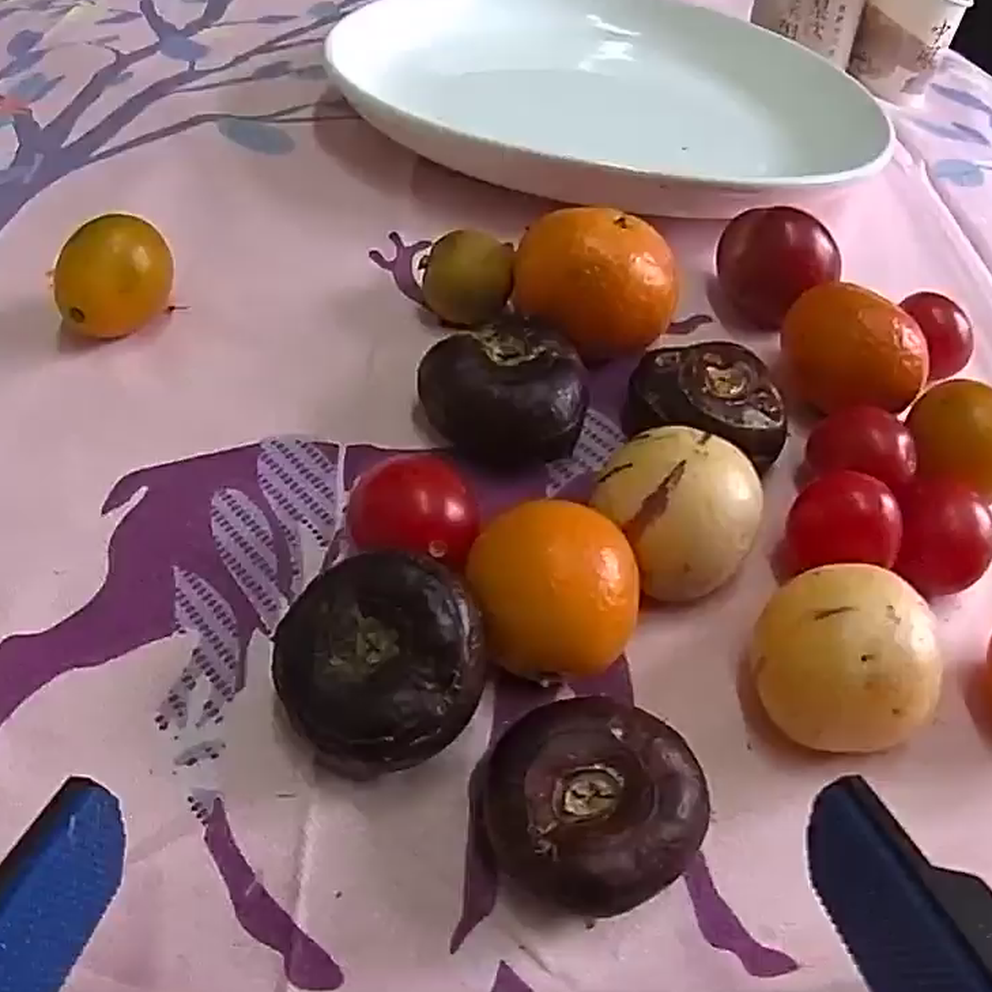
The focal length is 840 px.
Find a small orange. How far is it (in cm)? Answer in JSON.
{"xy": [592, 270], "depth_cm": 20.8}
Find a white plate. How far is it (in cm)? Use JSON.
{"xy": [569, 91], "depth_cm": 35.1}
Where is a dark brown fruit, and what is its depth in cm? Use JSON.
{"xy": [592, 803], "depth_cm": 14.2}
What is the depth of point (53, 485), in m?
0.201
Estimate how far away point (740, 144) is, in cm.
33.0
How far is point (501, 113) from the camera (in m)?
0.329
